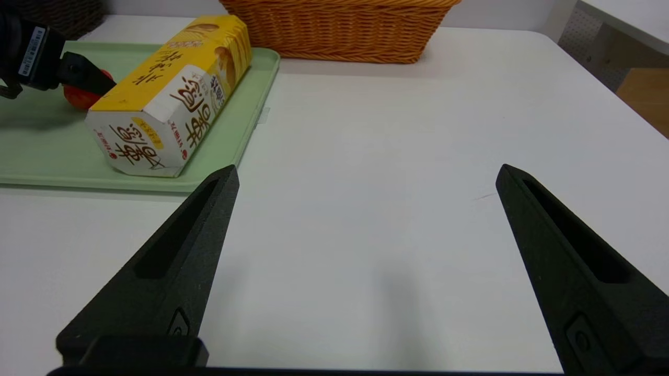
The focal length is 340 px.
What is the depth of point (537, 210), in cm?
9.3
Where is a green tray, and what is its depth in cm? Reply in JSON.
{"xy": [52, 157], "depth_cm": 28.7}
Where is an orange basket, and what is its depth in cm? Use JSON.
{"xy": [347, 30], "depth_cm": 40.7}
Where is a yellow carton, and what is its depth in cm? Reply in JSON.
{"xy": [149, 120], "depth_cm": 23.1}
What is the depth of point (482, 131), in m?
0.335
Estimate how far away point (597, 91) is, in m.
0.406
